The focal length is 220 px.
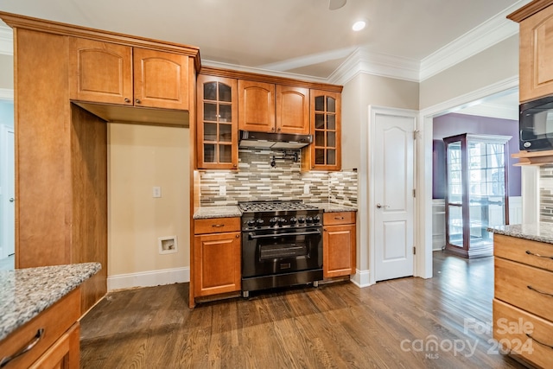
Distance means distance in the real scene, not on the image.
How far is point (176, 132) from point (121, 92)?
838 mm

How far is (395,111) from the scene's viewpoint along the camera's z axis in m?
2.75

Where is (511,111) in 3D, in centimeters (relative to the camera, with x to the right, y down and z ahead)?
(445, -139, 415)

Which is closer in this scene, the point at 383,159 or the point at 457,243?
the point at 383,159

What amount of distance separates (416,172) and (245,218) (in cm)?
226

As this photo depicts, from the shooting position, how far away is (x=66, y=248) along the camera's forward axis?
1781 mm

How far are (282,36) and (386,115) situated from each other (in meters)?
1.55

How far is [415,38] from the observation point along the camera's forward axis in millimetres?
2305

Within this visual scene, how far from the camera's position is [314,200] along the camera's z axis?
3.32 meters

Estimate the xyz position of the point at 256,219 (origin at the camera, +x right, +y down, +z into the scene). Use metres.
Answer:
(-0.22, 0.39, 2.39)

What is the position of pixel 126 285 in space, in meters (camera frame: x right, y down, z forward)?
(-1.76, 1.19, 2.58)

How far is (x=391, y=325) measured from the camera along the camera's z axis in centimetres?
192

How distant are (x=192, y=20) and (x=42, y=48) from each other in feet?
3.92

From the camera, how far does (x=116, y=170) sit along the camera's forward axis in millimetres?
2557

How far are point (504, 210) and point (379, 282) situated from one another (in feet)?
9.84

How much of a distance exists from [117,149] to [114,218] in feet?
2.61

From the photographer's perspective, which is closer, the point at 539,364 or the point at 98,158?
the point at 539,364

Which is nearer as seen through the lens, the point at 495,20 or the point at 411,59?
the point at 495,20

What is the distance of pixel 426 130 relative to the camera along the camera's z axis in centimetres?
280

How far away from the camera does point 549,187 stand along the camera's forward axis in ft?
5.95

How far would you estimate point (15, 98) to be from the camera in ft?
5.44

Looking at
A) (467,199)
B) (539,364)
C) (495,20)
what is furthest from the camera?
(467,199)

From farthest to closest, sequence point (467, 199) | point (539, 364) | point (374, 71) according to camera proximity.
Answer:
point (467, 199) → point (374, 71) → point (539, 364)
